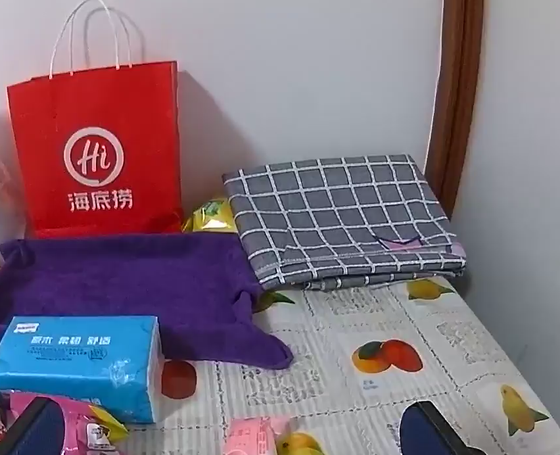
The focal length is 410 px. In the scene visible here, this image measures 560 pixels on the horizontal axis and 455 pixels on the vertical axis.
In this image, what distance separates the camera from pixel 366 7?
590 mm

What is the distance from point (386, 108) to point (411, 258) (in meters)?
0.278

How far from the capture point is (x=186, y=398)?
342mm

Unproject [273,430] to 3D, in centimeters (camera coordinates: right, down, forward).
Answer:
(-0.3, 16.1, 29.5)

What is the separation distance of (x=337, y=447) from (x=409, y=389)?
0.350 feet

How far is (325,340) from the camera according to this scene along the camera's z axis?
0.431 metres

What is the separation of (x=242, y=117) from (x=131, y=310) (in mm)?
353

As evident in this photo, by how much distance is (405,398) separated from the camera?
0.360 m

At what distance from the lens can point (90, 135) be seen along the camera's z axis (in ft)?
1.577

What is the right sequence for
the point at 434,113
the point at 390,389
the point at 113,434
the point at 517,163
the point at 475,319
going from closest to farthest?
the point at 113,434
the point at 390,389
the point at 475,319
the point at 517,163
the point at 434,113

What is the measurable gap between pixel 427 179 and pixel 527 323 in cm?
32.9

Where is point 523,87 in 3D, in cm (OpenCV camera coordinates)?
(37.7, -22.7, 51.8)

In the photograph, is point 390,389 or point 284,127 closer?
point 390,389

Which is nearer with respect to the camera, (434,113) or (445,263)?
(445,263)

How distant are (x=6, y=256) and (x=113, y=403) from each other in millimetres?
345

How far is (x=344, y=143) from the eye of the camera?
0.689 meters

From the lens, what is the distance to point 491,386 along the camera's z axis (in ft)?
1.215

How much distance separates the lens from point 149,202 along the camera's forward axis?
0.541 metres

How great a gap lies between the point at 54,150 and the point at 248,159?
12.18 inches

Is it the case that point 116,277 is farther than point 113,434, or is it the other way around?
point 116,277

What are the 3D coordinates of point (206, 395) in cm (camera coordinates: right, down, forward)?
(-6.6, 15.5, 34.8)

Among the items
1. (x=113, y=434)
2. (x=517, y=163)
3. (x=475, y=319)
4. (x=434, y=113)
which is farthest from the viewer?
(x=434, y=113)

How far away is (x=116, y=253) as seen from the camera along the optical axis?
1.775 feet
